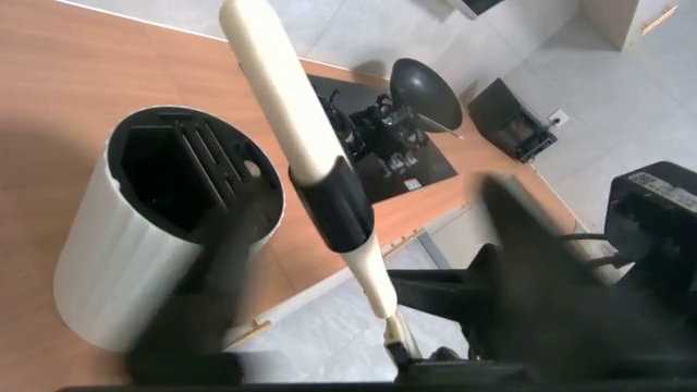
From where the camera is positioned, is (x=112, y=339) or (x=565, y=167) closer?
(x=112, y=339)

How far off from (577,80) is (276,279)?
174.8cm

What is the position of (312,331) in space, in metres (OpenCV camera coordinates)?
(-0.134, 0.537, 1.435)

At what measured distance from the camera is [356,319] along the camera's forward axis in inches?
64.34

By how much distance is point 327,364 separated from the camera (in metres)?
1.39

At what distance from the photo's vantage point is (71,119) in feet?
1.34

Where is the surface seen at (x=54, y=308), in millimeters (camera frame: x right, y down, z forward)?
(-244, 92, 296)

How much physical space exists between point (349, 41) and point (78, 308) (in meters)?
0.88

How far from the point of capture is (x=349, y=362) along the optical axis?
146.7 centimetres

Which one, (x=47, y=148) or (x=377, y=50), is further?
(x=377, y=50)

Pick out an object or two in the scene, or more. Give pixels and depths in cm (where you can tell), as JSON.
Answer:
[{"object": "holder", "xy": [114, 256], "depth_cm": 21.9}, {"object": "floor", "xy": [359, 327], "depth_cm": 161.7}, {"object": "black band", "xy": [338, 205]}, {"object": "handle", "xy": [285, 103]}]

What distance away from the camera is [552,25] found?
1.56m

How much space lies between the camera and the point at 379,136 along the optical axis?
0.82m

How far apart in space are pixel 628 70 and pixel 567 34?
30.2 centimetres

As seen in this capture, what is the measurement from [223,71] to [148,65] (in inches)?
5.90

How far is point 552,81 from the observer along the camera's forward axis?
1660mm

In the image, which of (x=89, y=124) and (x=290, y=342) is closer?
(x=89, y=124)

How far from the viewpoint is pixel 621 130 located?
5.019 ft
